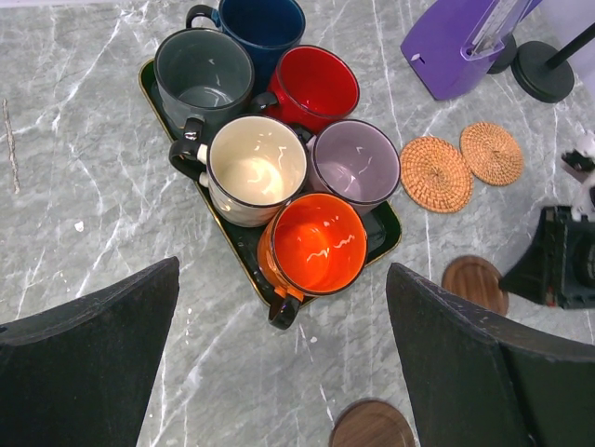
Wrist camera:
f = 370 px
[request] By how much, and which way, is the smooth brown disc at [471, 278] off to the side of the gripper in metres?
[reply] 0.214 meters right
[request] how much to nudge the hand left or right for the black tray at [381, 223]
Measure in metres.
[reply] 0.103 meters right
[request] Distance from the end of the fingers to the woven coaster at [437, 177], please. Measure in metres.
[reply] 0.377 meters
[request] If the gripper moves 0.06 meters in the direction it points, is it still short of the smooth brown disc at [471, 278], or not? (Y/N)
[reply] Y
